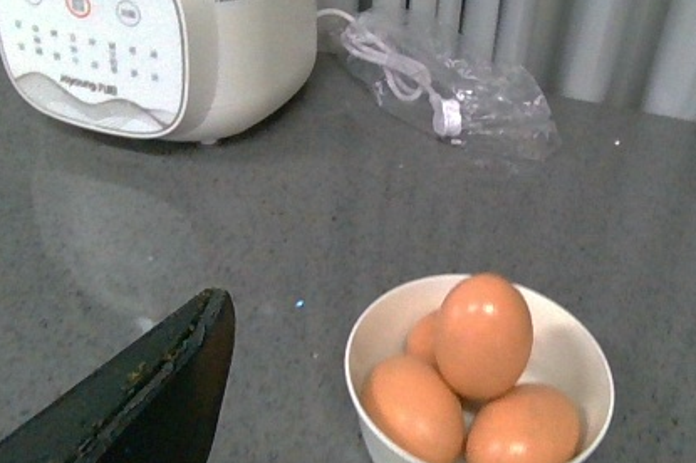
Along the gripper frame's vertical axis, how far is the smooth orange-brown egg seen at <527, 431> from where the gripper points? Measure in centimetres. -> For the arm to point straight at the smooth orange-brown egg seen at <527, 431>, its up/down shift in the gripper frame is 15.9 centimetres down.
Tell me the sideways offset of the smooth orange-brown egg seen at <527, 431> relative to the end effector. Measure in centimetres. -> The horizontal offset in the image from the tool tip to the smooth orange-brown egg seen at <527, 431> is 2.7 centimetres to the right.
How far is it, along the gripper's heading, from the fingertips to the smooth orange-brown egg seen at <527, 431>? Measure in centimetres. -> The approach depth from the fingertips to the smooth orange-brown egg seen at <527, 431> is about 10.3 centimetres.
